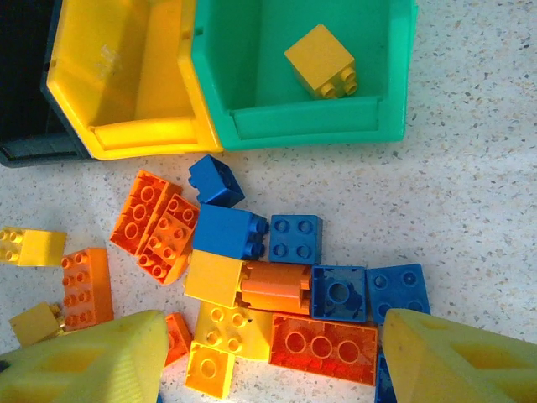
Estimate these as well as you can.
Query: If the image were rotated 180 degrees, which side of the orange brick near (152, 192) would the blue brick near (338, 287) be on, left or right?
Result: left
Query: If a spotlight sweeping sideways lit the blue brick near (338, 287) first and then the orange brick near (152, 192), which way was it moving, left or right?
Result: left
